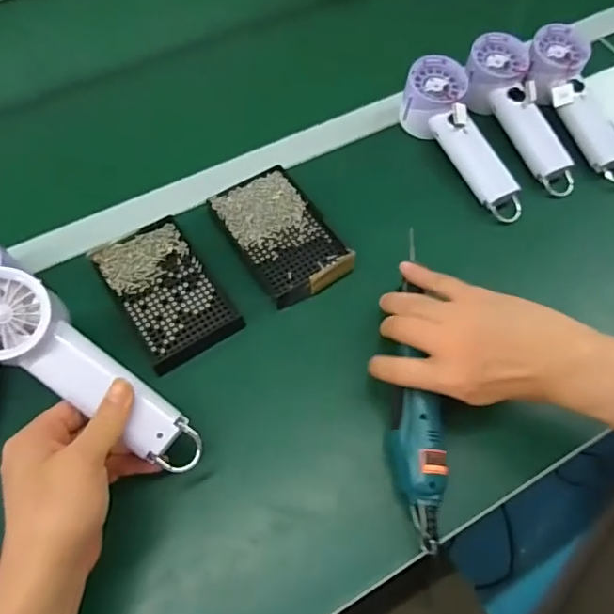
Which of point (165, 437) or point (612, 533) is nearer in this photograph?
point (165, 437)

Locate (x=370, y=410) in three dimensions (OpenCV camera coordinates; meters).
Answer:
(0.061, 0.098, 0.500)

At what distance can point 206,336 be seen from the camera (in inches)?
19.07

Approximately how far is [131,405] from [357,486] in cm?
21.0

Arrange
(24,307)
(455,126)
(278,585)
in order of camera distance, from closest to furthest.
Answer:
(24,307)
(278,585)
(455,126)

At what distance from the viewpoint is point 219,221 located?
54.7 centimetres

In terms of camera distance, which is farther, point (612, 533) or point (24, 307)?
point (612, 533)

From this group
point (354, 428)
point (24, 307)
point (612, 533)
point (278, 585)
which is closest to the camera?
point (24, 307)

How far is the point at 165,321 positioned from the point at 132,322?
0.092 ft

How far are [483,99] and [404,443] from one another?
16.39 inches

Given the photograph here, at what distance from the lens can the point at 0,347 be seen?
0.37m

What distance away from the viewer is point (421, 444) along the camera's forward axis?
0.40 metres

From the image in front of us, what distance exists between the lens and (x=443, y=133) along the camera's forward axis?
1.898ft

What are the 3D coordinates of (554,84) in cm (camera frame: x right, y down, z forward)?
(28.0, -25.2, 59.7)

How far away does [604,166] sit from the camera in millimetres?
576

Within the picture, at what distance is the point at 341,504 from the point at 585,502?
872 mm

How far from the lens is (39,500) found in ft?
1.08

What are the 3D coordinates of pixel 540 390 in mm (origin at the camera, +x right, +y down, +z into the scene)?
(172, 62, 382)

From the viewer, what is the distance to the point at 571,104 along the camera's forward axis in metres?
0.59

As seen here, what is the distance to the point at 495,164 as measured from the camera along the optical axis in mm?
559

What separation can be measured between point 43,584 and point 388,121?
550 mm

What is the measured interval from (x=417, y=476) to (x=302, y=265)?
22.5 cm

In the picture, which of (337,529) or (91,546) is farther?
(337,529)
